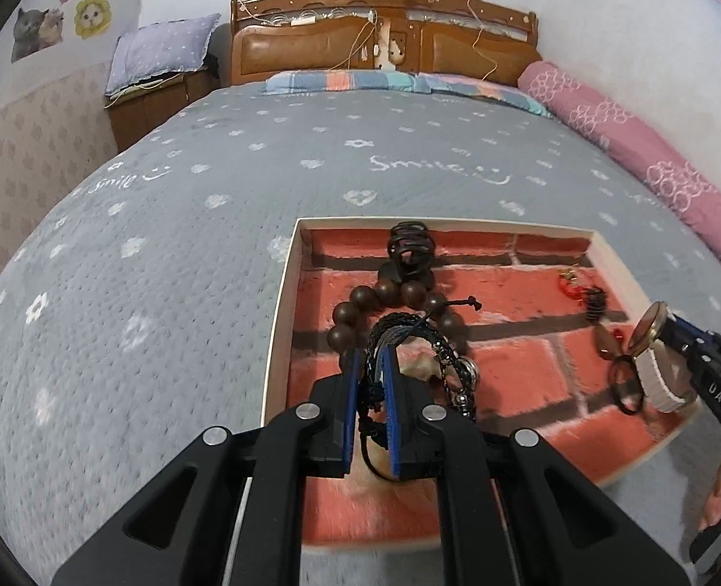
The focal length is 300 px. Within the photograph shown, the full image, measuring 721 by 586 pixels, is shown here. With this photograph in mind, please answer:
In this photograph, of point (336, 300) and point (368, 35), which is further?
point (368, 35)

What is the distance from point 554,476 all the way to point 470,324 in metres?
0.18

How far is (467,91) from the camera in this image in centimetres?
101.9

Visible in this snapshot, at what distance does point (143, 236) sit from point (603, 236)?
2.043 feet

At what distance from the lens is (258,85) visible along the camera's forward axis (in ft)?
3.57

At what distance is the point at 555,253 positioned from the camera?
28.1 cm

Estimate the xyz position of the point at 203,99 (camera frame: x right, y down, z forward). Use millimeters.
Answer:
(-707, -844, 988)

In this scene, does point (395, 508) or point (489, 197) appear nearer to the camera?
point (395, 508)

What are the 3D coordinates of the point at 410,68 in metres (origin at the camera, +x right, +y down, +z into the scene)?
(0.253, -1.174, 1.230)

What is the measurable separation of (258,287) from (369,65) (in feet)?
4.98

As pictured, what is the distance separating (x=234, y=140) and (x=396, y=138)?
0.34 m

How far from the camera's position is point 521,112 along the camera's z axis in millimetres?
956

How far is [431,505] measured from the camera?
0.429ft

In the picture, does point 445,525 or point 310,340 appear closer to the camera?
point 445,525

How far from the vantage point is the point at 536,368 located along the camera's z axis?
7.46 inches

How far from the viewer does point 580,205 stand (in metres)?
0.39

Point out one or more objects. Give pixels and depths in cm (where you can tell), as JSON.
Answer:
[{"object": "black coiled hair tie", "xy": [411, 243]}, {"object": "brass-faced wristwatch", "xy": [653, 360]}, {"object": "shallow tray", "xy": [279, 311], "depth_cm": 18.3}, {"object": "brown wooden bead bracelet", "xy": [370, 297]}, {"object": "black braided bracelet", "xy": [409, 325]}, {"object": "red-and-dark charm string", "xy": [587, 302]}]

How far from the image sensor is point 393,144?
1.658 ft
